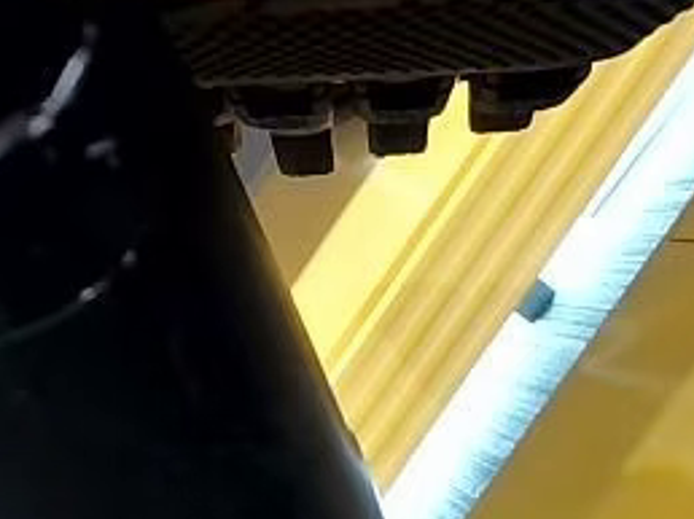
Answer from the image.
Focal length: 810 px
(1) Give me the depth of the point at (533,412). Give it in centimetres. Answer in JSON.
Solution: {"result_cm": 81.4}
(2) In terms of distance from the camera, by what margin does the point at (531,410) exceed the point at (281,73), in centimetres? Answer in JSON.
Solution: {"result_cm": 74.0}
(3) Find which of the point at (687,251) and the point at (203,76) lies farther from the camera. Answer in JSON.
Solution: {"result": "point at (687,251)"}
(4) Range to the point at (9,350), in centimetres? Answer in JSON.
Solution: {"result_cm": 4.9}
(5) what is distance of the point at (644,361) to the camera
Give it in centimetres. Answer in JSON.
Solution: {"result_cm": 71.2}
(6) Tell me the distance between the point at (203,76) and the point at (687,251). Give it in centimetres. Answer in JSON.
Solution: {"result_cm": 75.8}
